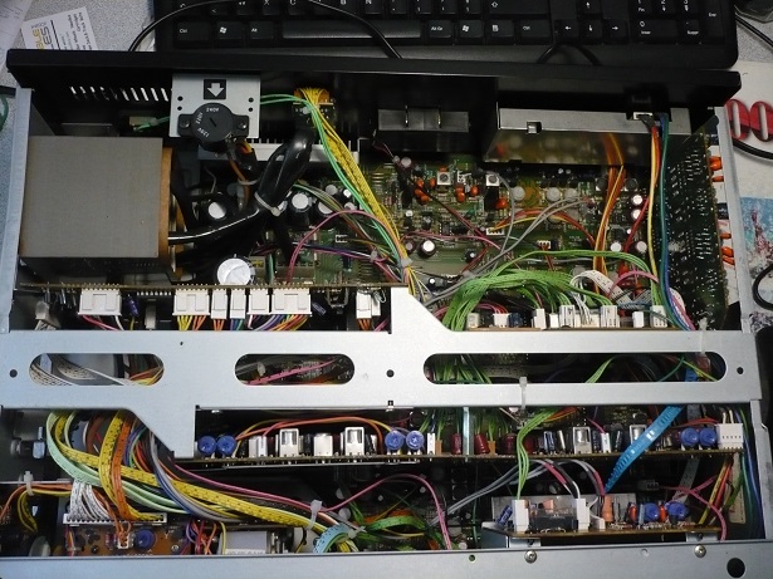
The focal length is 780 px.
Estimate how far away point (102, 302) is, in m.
0.412
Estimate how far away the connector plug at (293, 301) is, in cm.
42.4
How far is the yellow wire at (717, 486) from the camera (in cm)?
48.5
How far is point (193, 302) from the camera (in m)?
0.426
